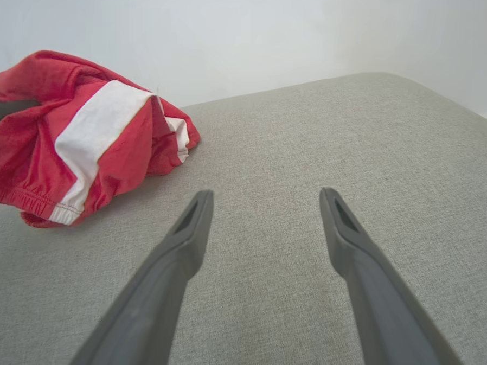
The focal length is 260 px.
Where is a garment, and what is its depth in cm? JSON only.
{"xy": [71, 151], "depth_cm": 20.5}
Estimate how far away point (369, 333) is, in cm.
6.5
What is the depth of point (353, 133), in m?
0.320
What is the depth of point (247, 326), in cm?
18.1
